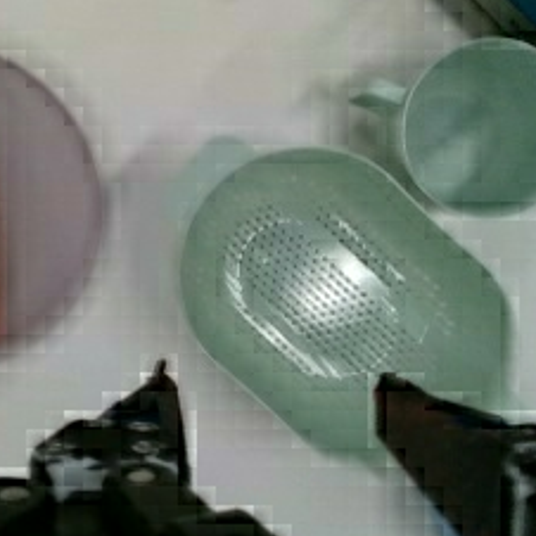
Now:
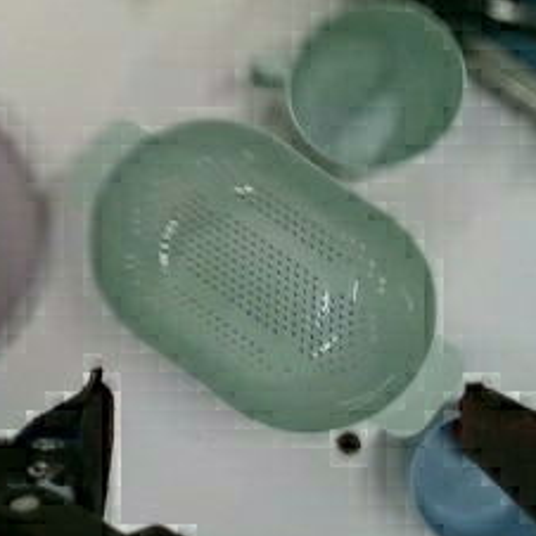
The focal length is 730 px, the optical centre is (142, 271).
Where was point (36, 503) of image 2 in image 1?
on the gripper
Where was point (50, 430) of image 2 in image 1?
on the gripper
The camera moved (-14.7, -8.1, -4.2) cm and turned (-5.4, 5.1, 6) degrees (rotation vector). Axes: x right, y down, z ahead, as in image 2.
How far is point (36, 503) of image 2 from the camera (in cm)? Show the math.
In image 1: it moves with the camera, so can't triangulate
Estimated depth ≈ 10.1 cm
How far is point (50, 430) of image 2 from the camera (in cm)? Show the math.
In image 1: it moves with the camera, so can't triangulate
Estimated depth ≈ 12.8 cm
